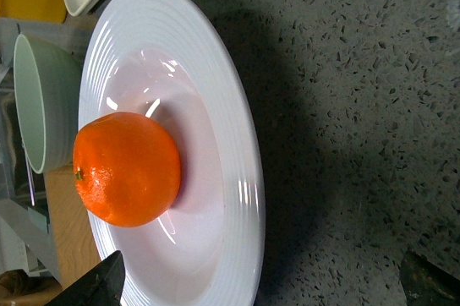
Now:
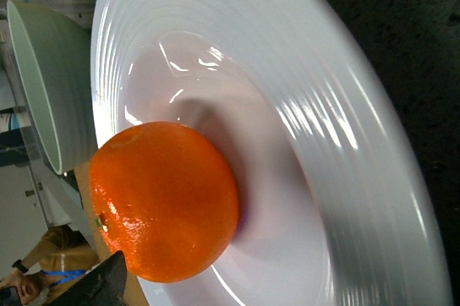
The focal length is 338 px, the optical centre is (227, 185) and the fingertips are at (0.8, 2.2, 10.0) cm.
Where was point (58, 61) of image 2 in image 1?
[55, 77]
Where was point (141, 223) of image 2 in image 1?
[110, 170]
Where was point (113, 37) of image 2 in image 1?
[104, 48]
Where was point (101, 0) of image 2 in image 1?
[103, 18]
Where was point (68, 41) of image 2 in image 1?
[65, 66]
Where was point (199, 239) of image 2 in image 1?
[150, 186]
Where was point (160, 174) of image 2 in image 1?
[126, 138]
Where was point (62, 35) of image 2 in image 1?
[61, 61]
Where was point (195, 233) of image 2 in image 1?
[147, 181]
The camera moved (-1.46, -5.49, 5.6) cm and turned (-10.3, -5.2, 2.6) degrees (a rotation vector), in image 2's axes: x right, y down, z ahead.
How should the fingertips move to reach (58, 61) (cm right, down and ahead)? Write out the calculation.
Same point in image 1: (55, 77)
Lens distortion: small
With the camera's turn undone = (55, 77) rotated by (10.3, 5.2, -2.6) degrees = (75, 19)
Disparity in y = 19 - 61 = -42 px
Pixels from centre = 19 - 185 = -166 px
Depth = (focal length * move down - pixels from centre * move ahead) / disparity = (338 * (-5.49) - (-166) * 5.6) / (-42) = (-1855.62 - (-929.6)) / (-42) = -926.02 / (-42) = 22.0 cm
Right of the camera ~ -11.1 cm
Down from the camera ~ -8.2 cm
From the fingertips = (right, down, depth) - fingertips = (-11.1, -8.2, 22.0) - (0.8, 2.2, 10.0) = (-11.9, -10.4, 12.0) cm
Between the fingers? no
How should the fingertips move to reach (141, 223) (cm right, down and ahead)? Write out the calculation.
Same point in image 1: (110, 170)
Lens distortion: small
With the camera's turn undone = (110, 170) rotated by (10.3, 5.2, -2.6) degrees = (139, 114)
Disparity in y = 114 - 223 = -109 px
Pixels from centre = 114 - 185 = -71 px
Depth = (focal length * move down - pixels from centre * move ahead) / disparity = (338 * (-5.49) - (-71) * 5.6) / (-109) = (-1855.62 - (-397.6)) / (-109) = -1458.02 / (-109) = 13.4 cm
Right of the camera = (x - centre x) * depth / focal length = (141 - 227) * 13.4 / 338 = -3.4 cm
Down from the camera = (y - centre y) * depth / focal length = (223 - 185) * 13.4 / 338 = 1.5 cm
From the fingertips = (right, down, depth) - fingertips = (-3.4, 1.5, 13.4) - (0.8, 2.2, 10.0) = (-4.2, -0.7, 3.4) cm
Between the fingers? no
